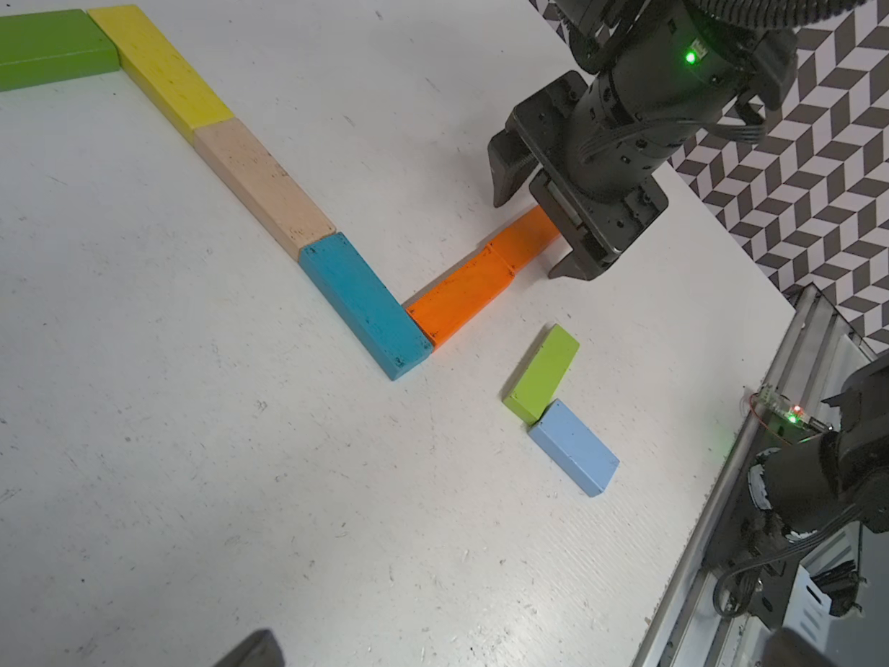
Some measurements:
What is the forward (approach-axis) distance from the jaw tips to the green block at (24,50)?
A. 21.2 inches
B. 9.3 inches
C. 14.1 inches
B
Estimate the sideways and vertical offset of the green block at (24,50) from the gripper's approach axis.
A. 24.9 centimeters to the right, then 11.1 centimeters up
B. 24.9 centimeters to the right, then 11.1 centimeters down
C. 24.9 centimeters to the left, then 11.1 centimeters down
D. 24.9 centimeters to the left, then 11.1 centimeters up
D
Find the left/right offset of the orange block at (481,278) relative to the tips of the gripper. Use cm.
1.1 centimeters to the left
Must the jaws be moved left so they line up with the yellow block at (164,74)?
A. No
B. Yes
B
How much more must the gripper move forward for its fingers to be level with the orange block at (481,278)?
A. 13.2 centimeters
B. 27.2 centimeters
B
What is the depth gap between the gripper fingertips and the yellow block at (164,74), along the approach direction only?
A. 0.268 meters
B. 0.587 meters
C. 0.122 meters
A
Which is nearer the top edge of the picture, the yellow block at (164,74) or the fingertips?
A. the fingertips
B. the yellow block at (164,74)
B
